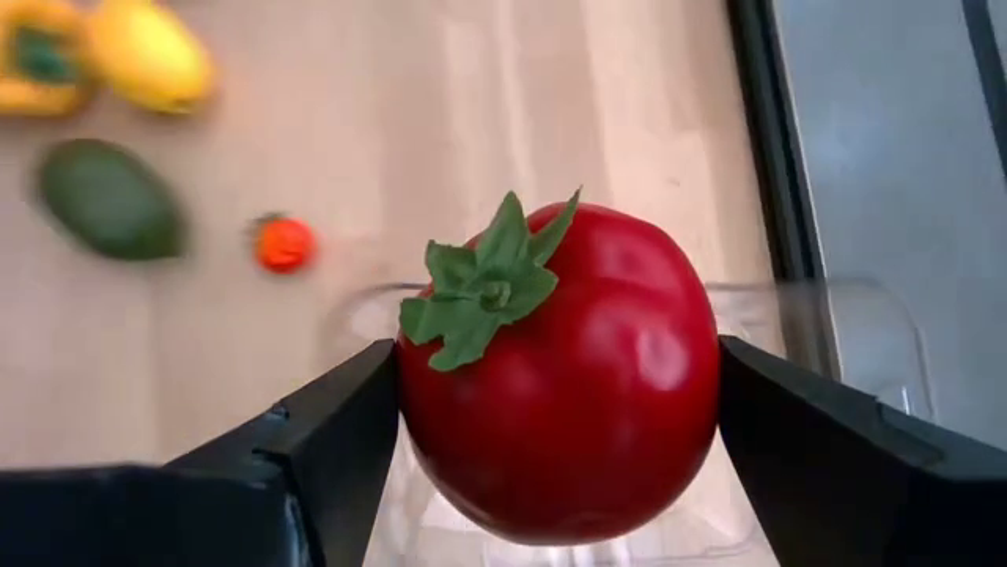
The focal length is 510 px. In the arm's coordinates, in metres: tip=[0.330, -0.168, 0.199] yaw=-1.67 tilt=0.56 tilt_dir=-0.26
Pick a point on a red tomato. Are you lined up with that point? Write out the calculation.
Red tomato: pixel (560, 370)
Going straight down, the gripper lands at: (549, 372)
Offset right in the image ~ -0.004 m
Offset up in the image ~ 0.000 m
Image right, in the arm's axes = (cos(yaw), sin(yaw)) = (cos(-1.67), sin(-1.67)) = (-0.099, -0.995)
Image up, in the arm's axes = (-sin(yaw), cos(yaw)) = (0.995, -0.099)
Move = offset right * image right + offset up * image up = -0.004 * (-0.099, -0.995) + 0.000 * (0.995, -0.099) = (0.000, 0.004) m
Target = tip + move = (0.330, -0.168) + (0.000, 0.004) = (0.330, -0.164) m
Distance to move = sqrt(0.000**2 + 0.004**2) = 0.004 m
Lined up (within 0.02 m)? 0.004 < 0.02, so yes
